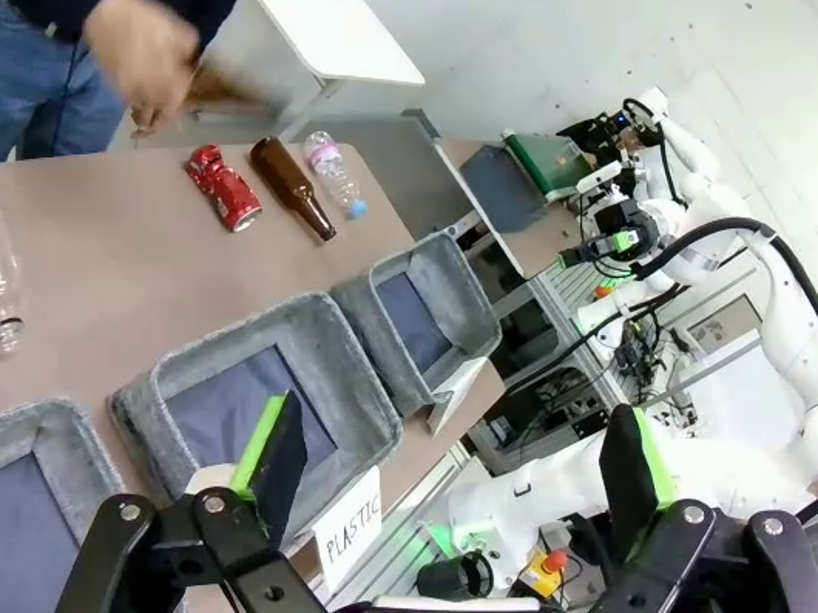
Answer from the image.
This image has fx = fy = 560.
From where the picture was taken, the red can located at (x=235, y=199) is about 75.2 centimeters away.
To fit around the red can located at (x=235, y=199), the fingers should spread 5.3 centimeters.
